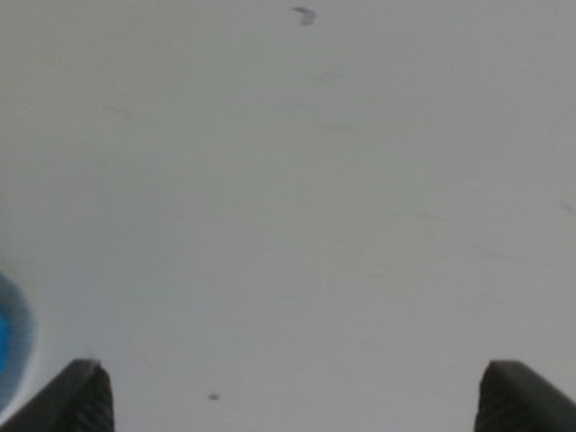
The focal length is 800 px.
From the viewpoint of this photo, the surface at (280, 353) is 373 millimeters away.
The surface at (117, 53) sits 423 millimeters from the camera.
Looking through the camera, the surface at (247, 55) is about 427 millimeters away.
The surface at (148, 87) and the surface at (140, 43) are 26 millimeters apart.
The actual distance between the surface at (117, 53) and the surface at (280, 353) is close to 182 millimeters.
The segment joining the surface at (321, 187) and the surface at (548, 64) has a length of 133 millimeters.
